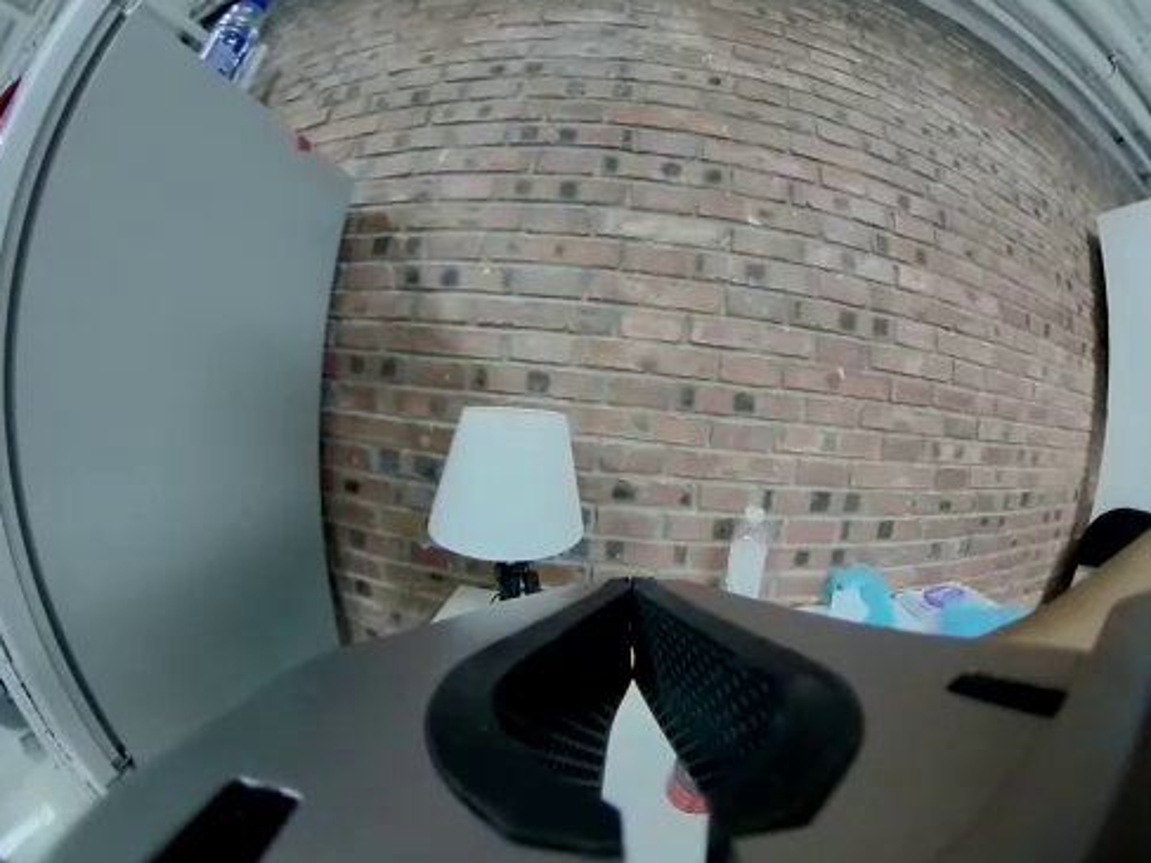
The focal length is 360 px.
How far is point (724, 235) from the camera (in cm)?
59.8
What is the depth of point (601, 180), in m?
0.584
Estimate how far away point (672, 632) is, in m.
0.081
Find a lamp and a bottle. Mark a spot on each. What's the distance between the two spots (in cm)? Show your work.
Lamp: at (506, 507), depth ~ 40.7 cm
Bottle: at (752, 537), depth ~ 58.1 cm
Gap in the image plane ~ 37.3 cm
Depth gap = 58.1 - 40.7 = 17.4 cm
Distance = sqrt(gap in the image plane**2 + depth gap**2) = sqrt(37.3**2 + 17.4**2) = 41.2 cm
